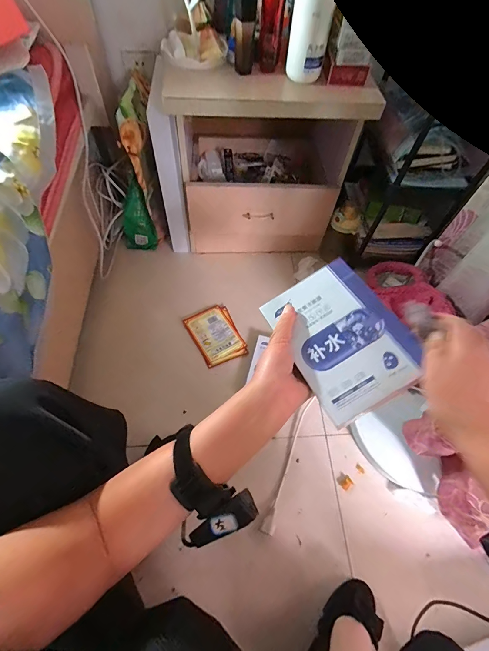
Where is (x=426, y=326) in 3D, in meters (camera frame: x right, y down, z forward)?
(0.191, 0.001, 0.336)

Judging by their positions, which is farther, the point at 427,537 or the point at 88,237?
the point at 88,237

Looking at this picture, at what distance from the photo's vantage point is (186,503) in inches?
12.54

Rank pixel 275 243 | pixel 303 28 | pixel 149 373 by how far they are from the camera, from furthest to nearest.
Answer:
pixel 149 373
pixel 275 243
pixel 303 28

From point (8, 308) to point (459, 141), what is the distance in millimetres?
919

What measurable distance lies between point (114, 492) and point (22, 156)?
1.638 ft

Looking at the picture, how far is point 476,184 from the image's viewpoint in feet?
2.332

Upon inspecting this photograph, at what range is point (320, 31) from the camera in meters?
0.582

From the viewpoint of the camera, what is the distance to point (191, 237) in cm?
93.9

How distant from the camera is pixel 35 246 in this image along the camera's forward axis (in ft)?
1.567

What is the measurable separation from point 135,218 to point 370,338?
0.783 m

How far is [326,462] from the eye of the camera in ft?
2.326

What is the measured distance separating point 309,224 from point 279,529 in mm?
748

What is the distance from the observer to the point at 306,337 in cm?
38.5

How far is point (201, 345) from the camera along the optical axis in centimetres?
83.6

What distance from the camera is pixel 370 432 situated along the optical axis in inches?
27.96

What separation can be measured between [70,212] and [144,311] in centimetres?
43.5

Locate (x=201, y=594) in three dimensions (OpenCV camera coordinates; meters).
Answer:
(-0.079, 0.498, 0.591)

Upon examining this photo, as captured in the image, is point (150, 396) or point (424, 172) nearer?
point (424, 172)

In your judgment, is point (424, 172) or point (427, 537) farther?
point (424, 172)

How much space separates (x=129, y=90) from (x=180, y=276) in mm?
517

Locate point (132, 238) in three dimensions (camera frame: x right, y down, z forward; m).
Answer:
(-0.335, -0.261, 0.960)

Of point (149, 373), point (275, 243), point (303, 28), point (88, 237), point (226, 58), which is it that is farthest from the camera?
point (149, 373)
